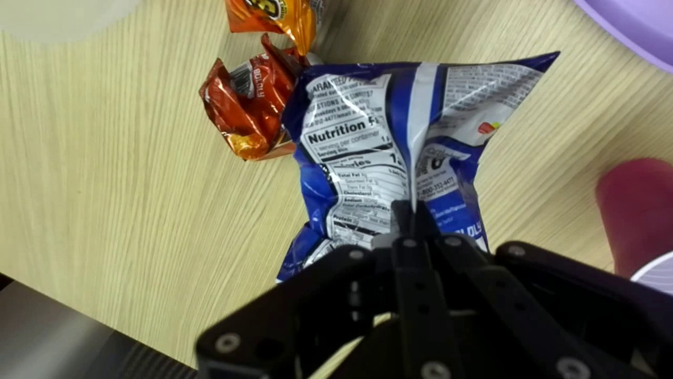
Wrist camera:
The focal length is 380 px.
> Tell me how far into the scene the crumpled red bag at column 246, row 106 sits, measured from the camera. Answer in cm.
28.8 cm.
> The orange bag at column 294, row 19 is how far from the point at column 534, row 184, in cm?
23.5 cm.
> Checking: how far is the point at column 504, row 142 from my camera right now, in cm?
31.2 cm.
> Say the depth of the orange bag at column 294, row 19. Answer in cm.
24.7 cm.
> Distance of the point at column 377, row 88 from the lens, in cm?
15.0 cm.
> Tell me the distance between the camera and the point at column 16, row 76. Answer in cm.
40.5 cm.
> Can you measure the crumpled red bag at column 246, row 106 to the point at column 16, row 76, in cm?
30.1 cm.
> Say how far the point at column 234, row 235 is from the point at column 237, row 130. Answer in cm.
18.8 cm.
